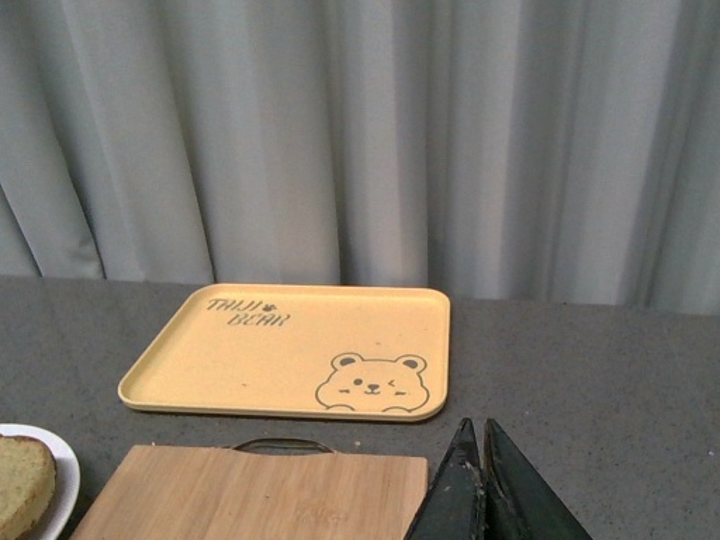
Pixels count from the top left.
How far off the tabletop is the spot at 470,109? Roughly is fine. ~9 inches
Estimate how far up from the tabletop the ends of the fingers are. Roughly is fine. ~11 inches
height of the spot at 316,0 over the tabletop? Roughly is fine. ~13 inches
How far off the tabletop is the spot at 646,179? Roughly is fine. ~6 inches
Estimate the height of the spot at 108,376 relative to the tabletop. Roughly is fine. ~0 inches
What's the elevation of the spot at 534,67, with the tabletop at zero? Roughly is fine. ~11 inches
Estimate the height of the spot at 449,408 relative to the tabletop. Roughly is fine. ~0 inches
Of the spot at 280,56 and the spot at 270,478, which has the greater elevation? the spot at 280,56
